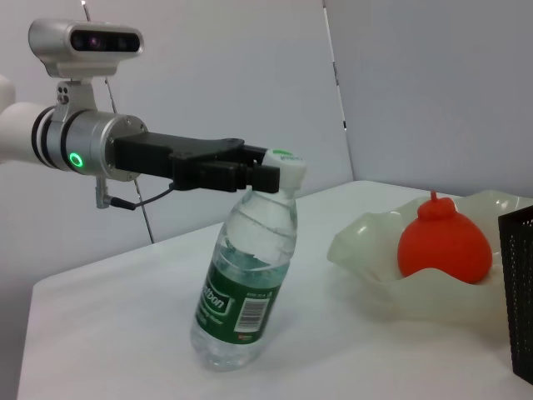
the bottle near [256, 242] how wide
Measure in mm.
About 58 mm

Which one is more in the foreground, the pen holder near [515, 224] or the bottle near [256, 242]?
The pen holder

